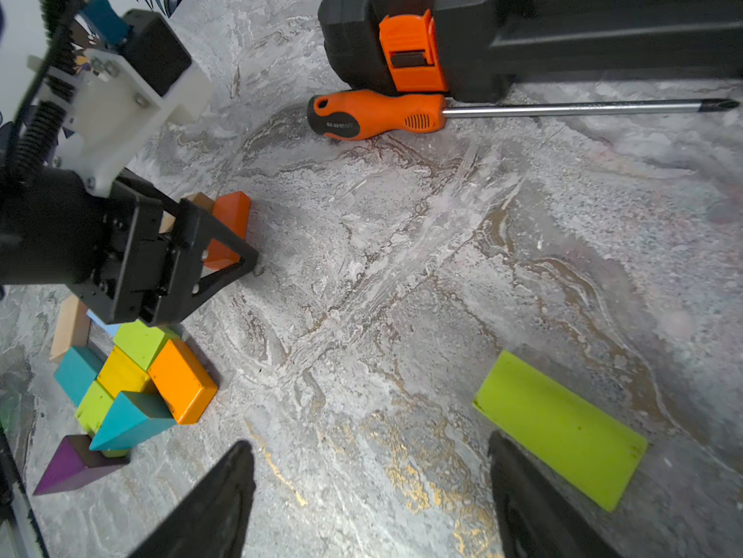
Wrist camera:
the lime green block located at 587,447 how wide
(A) 2.9 centimetres (B) 6.2 centimetres (C) 0.6 centimetres (D) 1.4 centimetres
Answer: A
